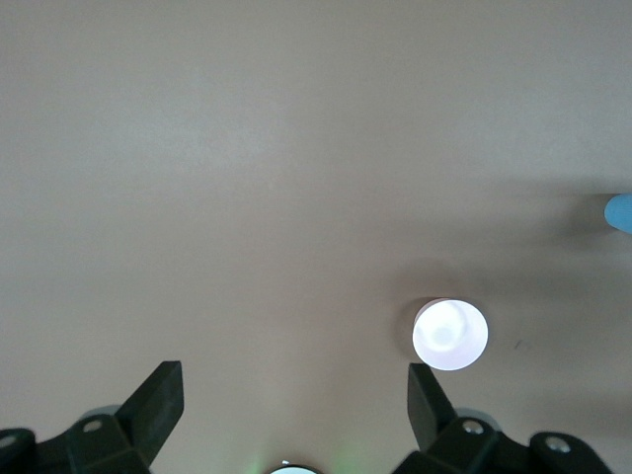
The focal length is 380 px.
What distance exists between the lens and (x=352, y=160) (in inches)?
23.88

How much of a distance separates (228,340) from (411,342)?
315 millimetres

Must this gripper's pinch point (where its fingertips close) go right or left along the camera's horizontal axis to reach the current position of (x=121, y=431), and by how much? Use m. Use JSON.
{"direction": "left", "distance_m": 0.048}

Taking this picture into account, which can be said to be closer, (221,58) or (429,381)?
(429,381)

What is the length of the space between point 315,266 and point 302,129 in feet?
0.722

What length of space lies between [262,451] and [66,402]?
367 millimetres

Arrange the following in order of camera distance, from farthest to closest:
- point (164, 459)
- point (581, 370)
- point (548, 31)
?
point (164, 459)
point (581, 370)
point (548, 31)

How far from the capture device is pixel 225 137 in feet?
1.988

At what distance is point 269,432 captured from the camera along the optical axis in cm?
69.0

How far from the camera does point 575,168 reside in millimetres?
599

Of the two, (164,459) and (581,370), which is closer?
(581,370)

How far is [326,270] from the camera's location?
63.7 centimetres

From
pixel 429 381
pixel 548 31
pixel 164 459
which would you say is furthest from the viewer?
pixel 164 459

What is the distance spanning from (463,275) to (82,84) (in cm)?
68.5

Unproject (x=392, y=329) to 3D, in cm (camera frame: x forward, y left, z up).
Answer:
(65.1, -12.5, -15.0)

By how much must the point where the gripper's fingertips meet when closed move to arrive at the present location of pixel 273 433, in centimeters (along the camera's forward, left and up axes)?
(52.5, 7.3, -28.5)

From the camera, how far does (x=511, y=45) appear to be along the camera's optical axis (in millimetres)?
572

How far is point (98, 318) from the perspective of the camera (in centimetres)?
66.2

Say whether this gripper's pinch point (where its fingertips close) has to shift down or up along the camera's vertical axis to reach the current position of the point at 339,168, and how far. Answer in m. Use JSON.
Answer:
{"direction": "up", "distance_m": 0.178}

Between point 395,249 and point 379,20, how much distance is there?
0.352 metres

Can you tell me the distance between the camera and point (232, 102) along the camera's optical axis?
1.958 feet

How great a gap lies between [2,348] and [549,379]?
3.166 feet

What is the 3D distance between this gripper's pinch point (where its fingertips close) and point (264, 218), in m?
0.478

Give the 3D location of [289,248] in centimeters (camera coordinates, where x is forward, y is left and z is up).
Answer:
(63.3, 4.8, -1.2)

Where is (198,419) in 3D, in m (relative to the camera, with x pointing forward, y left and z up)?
(0.689, 0.218, -0.322)

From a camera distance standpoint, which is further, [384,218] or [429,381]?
[384,218]

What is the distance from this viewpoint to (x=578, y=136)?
0.591 m
